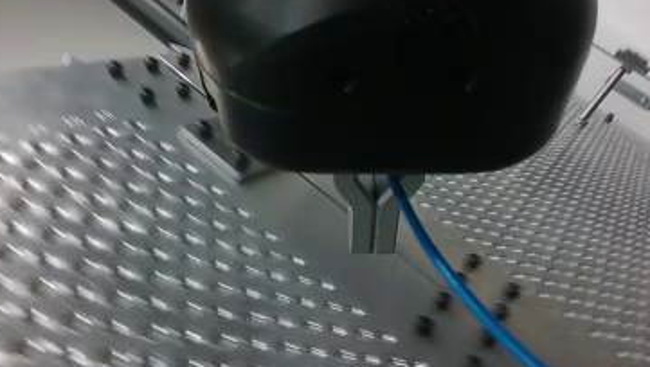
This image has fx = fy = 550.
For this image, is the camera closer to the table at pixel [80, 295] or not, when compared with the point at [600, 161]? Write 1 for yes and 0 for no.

1

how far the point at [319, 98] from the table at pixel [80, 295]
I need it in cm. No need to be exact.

Approx. 17 centimeters.

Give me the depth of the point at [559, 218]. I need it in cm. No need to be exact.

Approx. 48 centimeters.

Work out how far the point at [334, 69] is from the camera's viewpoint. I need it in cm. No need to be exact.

Approx. 8 centimeters.

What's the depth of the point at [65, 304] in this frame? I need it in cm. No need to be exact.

Approx. 21 centimeters.

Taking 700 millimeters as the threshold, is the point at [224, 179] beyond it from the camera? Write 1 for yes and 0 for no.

0

